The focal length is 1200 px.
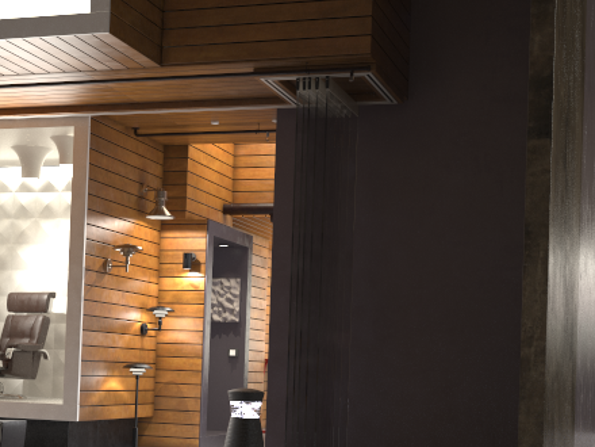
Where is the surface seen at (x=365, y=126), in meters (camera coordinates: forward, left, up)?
(10.02, -0.56, 0.79)

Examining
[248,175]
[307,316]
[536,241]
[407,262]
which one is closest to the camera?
[536,241]

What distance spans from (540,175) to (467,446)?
2.78 metres

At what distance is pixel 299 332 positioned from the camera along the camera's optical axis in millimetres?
8815

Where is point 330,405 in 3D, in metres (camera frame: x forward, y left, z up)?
(9.00, -0.25, -1.37)

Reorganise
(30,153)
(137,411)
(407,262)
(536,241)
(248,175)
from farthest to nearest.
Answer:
(248,175) → (30,153) → (137,411) → (407,262) → (536,241)

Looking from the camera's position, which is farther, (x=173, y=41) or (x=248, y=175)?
(x=248, y=175)

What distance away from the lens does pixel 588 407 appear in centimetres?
1421

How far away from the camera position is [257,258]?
15.2m

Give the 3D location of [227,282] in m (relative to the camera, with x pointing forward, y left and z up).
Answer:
(13.20, 0.77, -0.65)

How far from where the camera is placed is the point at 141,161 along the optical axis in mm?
11675

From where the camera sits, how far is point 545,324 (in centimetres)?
745

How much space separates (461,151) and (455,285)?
42.3 inches

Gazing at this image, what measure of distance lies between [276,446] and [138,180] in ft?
10.3

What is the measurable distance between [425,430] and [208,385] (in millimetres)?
4095

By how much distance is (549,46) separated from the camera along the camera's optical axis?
25.2 ft

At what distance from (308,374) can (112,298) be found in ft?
9.66

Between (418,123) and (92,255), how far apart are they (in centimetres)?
309

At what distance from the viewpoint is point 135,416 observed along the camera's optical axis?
10843 mm

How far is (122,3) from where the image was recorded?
840 centimetres

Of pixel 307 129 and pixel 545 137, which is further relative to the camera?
pixel 307 129

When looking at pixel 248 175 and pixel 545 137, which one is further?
pixel 248 175

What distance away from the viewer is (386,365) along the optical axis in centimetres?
972
